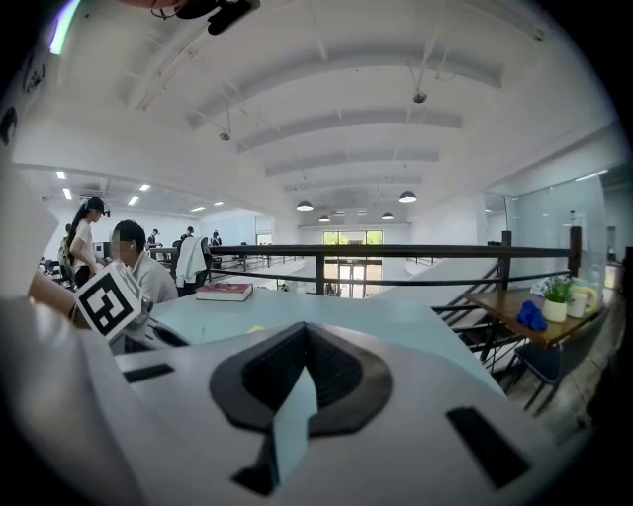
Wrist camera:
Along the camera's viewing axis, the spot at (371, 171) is 4.83 metres out.
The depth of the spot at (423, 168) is 4.16 metres.
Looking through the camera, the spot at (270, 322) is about 0.50 metres away.
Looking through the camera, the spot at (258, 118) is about 2.61 metres away.
